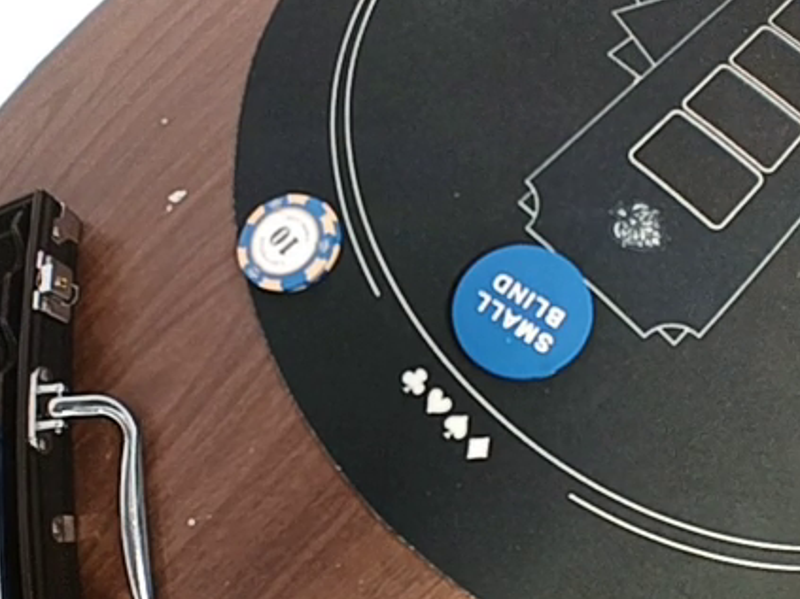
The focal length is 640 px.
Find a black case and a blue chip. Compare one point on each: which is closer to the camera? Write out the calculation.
Black case: at (34, 237), depth ≈ 24.3 cm
Blue chip: at (522, 301), depth ≈ 21.8 cm
Compare the depths: 21.8 < 24.3
Closer: blue chip
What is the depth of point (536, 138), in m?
0.237
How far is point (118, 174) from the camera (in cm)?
28.4
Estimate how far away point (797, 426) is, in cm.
18.9
